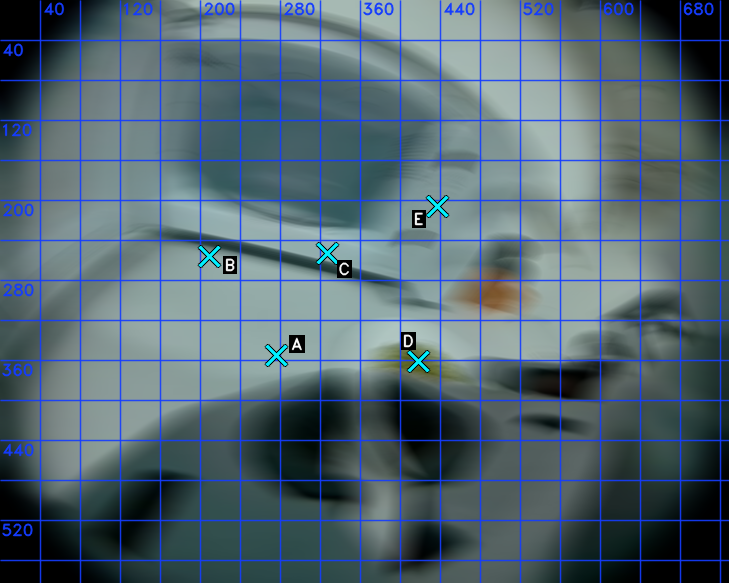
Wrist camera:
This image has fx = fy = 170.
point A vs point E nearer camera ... point A
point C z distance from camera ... 7.8 in
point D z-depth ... 5.5 in
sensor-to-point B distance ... 6.0 in
